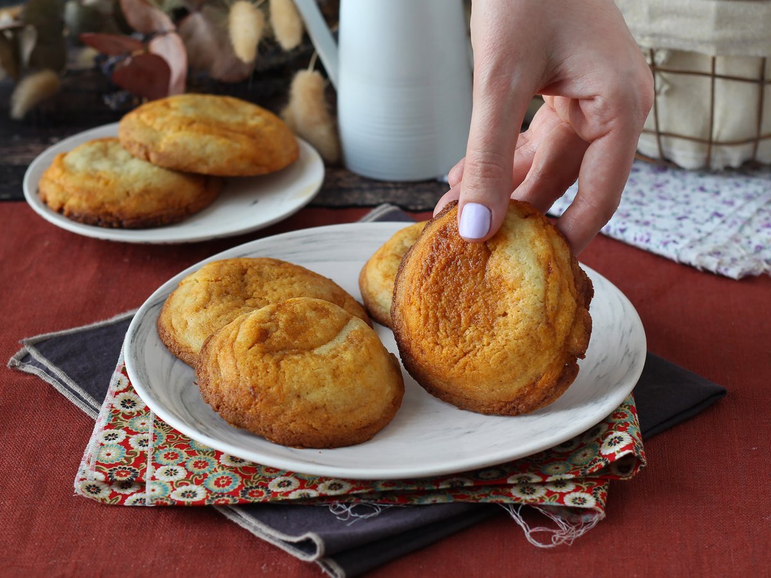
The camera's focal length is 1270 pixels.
[request] How much further away from here is the spot at pixel [767, 381] than the floral patterned napkin near [225, 478]? Report lengths in cm. Return JSON.
[reply] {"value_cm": 9.0}
[request] how far is it the spot at pixel [476, 319] to the white ceramic plate near [417, 411]
Report lengths in cm. Return JSON.
[reply] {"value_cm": 5.2}
[request] Please compute the straight-line distance between the spot at pixel [767, 381] and the spot at pixel [615, 345]. Report lengths in cm. Return JSON.
[reply] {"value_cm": 8.9}
[request] Looking at this photo, what's the depth of the white ceramic plate near [417, 411]? Report lengths in cm. Return JSON.
[reply] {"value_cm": 58.4}
[request] 100 centimetres: is the spot at pixel [484, 405] farther than that from the camera? Return JSON.
[reply] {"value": false}
